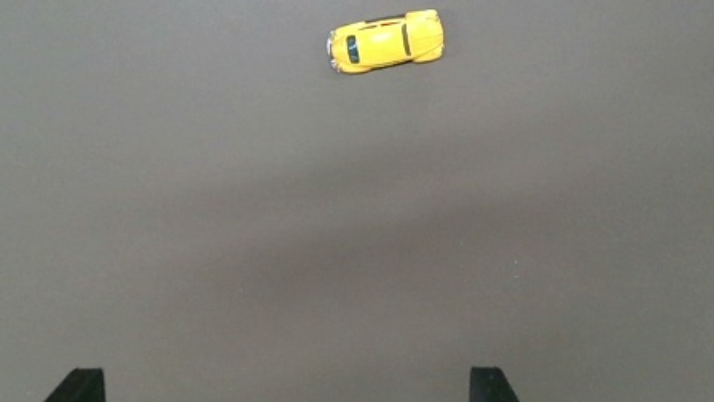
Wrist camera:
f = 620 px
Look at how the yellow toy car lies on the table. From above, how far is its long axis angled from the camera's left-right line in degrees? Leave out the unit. 8
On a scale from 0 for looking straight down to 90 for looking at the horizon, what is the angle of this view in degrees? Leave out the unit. 17
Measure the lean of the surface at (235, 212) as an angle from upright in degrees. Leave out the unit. 90
